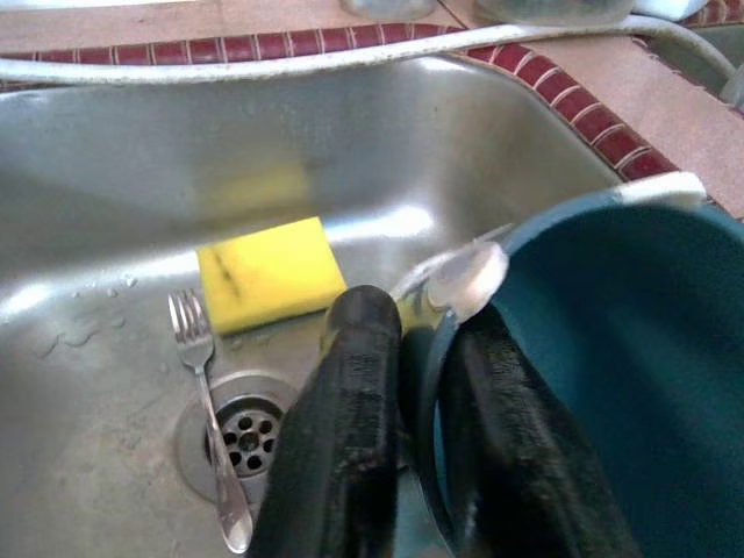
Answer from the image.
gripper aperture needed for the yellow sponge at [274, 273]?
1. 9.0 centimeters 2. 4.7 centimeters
1
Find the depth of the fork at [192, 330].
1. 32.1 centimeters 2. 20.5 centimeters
1
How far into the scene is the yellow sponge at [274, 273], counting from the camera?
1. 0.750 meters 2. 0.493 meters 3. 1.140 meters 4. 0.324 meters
4
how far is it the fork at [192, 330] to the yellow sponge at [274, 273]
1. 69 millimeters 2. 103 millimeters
1
